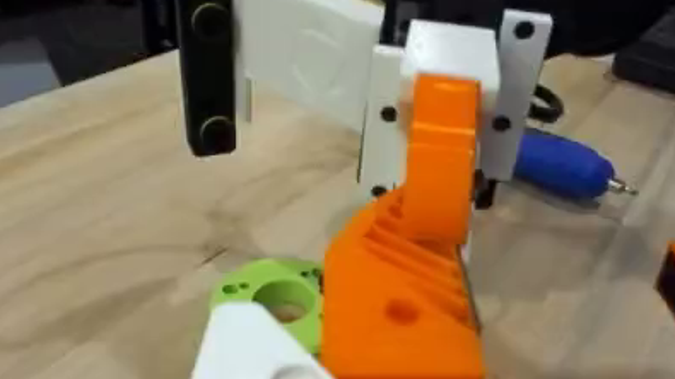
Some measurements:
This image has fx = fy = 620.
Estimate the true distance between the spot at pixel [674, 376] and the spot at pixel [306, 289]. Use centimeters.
Estimated: 23.1 cm.
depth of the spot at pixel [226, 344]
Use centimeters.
That's 9.3 cm.
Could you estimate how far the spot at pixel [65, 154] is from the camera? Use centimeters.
Around 54.6 cm.
